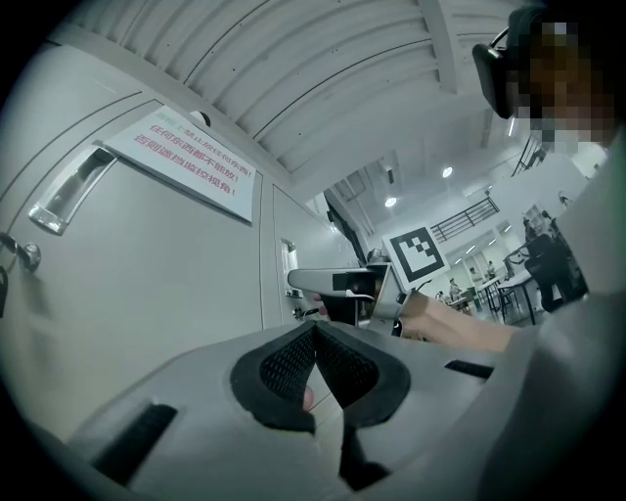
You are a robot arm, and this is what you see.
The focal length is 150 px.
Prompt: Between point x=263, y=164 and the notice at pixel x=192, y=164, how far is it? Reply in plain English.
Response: Somewhere around 112.9 centimeters.

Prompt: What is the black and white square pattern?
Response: A fiducial marker

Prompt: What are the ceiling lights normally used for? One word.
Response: Illumination

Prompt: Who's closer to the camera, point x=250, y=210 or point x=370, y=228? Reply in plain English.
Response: It's point x=250, y=210.

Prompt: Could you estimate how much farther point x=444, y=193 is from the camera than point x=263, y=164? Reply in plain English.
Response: 341.5 centimeters behind.

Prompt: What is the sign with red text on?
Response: The sign is on a light grey cabinet door.

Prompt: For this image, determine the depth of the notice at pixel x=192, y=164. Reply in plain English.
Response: Looks like 14.9 centimeters.

